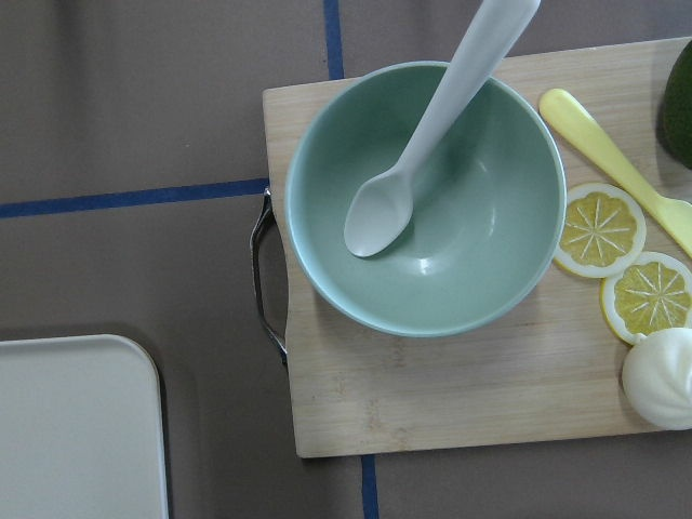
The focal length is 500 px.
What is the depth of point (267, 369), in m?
0.34
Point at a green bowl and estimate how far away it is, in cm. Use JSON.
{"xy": [474, 249], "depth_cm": 28.6}
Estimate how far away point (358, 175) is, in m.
0.29
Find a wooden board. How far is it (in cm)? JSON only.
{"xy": [532, 377], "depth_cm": 31.2}
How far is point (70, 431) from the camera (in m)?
0.35
